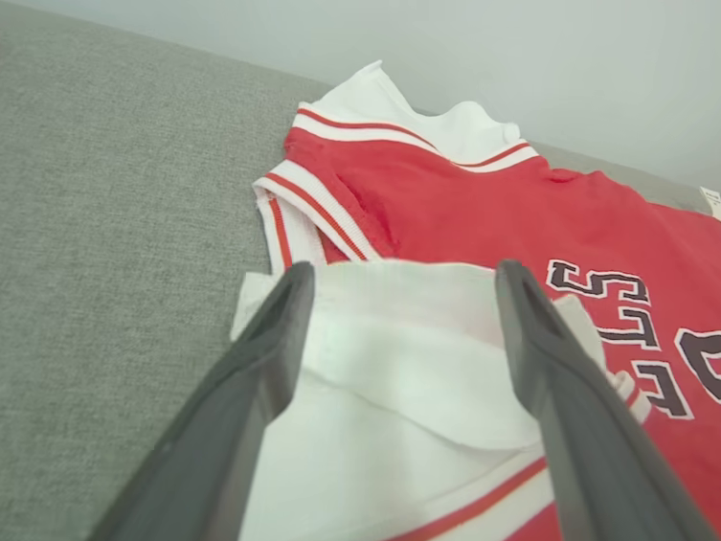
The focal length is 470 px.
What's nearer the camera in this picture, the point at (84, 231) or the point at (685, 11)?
The point at (84, 231).
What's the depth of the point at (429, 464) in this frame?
144 mm.
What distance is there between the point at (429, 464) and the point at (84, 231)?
145 mm.
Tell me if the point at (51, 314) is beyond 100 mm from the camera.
Yes.
